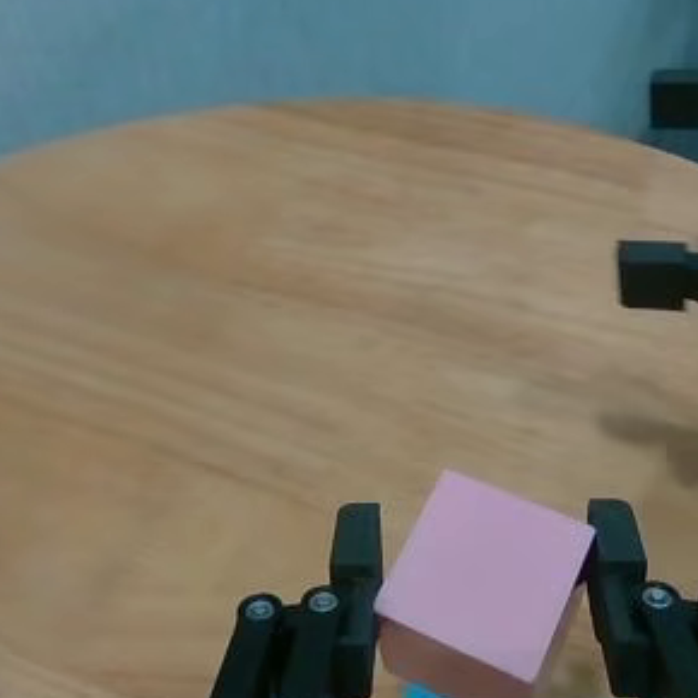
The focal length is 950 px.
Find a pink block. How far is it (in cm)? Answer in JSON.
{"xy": [475, 605], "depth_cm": 15.9}
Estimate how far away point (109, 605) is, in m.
0.29
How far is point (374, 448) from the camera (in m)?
0.33
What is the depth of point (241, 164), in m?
0.44
